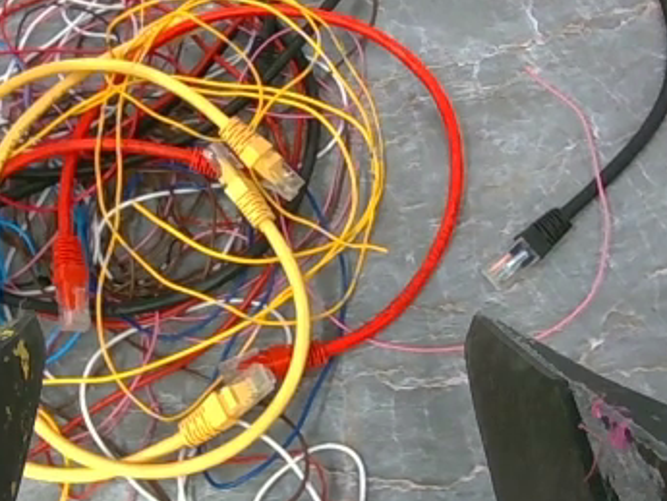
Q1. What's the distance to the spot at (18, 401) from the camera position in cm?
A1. 13.1

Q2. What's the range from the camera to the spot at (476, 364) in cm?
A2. 14.7

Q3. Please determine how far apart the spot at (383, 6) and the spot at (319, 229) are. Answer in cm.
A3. 13.2

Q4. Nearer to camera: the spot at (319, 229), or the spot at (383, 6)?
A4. spot at (319, 229)

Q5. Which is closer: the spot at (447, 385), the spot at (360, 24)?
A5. spot at (447, 385)

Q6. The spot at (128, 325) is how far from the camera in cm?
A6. 33.4

